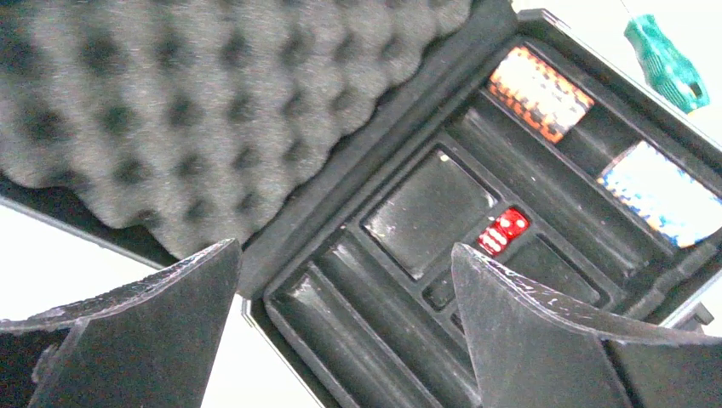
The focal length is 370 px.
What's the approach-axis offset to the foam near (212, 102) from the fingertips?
113 millimetres
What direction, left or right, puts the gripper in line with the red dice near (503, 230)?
Right
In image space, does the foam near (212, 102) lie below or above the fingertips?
Above
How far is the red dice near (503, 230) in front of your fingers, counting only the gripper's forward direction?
80 millimetres
